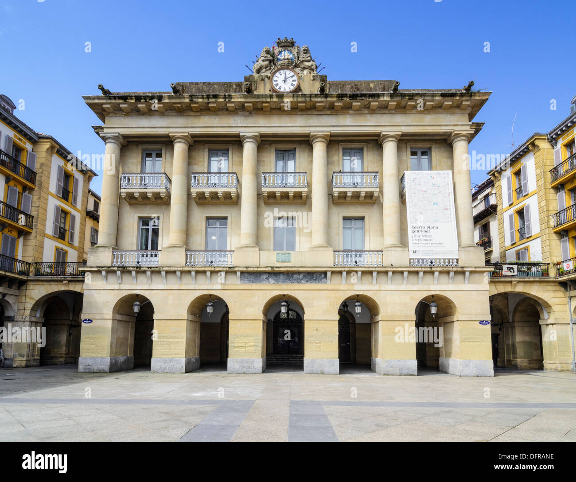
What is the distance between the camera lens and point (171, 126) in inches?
1021

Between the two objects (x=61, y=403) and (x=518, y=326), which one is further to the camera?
(x=518, y=326)

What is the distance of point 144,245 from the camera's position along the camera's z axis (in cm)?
2625

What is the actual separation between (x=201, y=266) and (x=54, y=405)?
39.2ft

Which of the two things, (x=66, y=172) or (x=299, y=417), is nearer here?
(x=299, y=417)

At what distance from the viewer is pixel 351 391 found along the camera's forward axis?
1583 cm

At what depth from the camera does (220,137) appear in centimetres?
2644

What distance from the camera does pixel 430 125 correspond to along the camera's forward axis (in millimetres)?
25625

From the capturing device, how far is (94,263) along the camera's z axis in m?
24.3

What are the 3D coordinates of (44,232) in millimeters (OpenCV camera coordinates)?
(-17448, -587, 30984)

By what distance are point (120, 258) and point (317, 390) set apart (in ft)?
47.4

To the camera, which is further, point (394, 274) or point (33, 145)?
point (33, 145)

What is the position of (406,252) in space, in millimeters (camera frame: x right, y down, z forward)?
(6588, 653, 24031)

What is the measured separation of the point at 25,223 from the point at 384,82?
25.6m

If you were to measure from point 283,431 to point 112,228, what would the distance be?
19.7 m

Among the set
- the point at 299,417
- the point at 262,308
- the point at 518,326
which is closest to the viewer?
the point at 299,417

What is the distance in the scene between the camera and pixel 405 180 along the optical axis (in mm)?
24828

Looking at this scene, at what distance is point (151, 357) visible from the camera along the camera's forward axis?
91.3 feet

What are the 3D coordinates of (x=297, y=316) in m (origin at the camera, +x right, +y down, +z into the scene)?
(0.62, 5.11, 29.42)

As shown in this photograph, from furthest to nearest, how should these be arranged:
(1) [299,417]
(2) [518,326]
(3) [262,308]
(2) [518,326], (3) [262,308], (1) [299,417]

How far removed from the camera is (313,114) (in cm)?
2584

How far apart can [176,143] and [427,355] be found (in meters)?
20.4

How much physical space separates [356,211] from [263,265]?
21.7 ft
